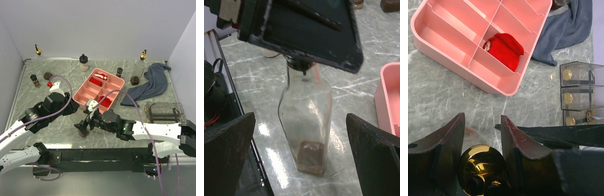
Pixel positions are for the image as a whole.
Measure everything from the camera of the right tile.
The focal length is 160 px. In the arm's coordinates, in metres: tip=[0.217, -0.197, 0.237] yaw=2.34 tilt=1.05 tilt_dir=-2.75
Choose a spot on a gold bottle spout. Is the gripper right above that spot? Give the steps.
Gold bottle spout: at (478, 163)
Where the gripper would land: (430, 111)
Offset right in the picture ≈ -0.021 m, after correcting for the viewing angle (in raw pixels, the point is right of the landing spot)
Offset up in the picture ≈ -0.029 m
Picture right, in the arm's axes = (cos(yaw), sin(yaw)) = (cos(2.34), sin(2.34)) = (-0.696, 0.718)
Picture up, in the arm's axes = (-sin(yaw), cos(yaw)) = (-0.718, -0.696)
Move = offset right × picture right + offset up × picture up = -0.021 × (-0.696, 0.718) + (-0.029) × (-0.718, -0.696) = (0.035, 0.005) m
Target = tip + move = (0.217, -0.197) + (0.035, 0.005) = (0.252, -0.192) m
Length of the move = √(0.035² + 0.005²) = 0.035 m
Lined up (within 0.02 m)? 0.035 ≥ 0.02, so no
